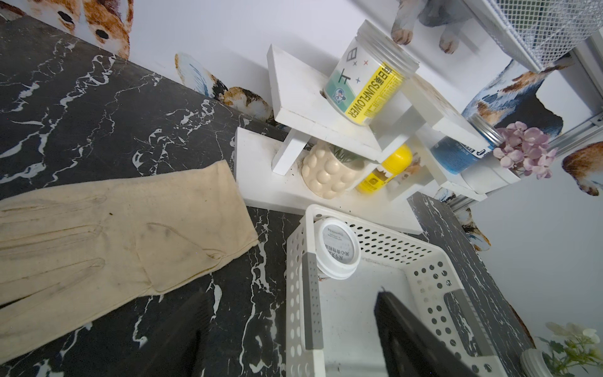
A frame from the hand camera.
Operator question: is the yellow bottle to the gripper's left in this view? Write 1 for yes and 0 for no.
0
Operator question: is the basket at (405, 266) to the gripper's left in this view? Write 1 for yes and 0 for no.
0
Operator question: is the beige glove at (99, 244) to the gripper's left in this view? Write 1 for yes and 0 for no.
1
What's the remaining forward stroke to the beige glove? Reply in plain English.
That'd be 0.088 m.
Given the gripper's current pointing direction, how far ahead of the fingertips is the basket at (405, 266)? Reply in plain English.
0.225 m forward.
